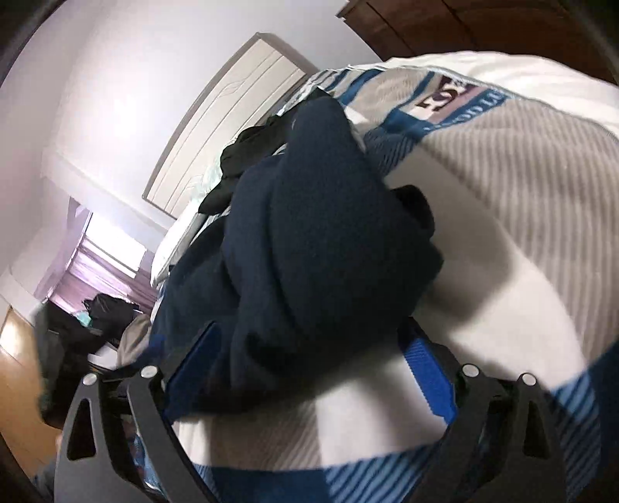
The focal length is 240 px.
farther from camera (point (x=135, y=351) vs point (x=225, y=154)): point (x=225, y=154)
viewer distance to point (x=162, y=215): 208.7 cm
range point (x=162, y=215) to point (x=225, y=154): 169.5 cm
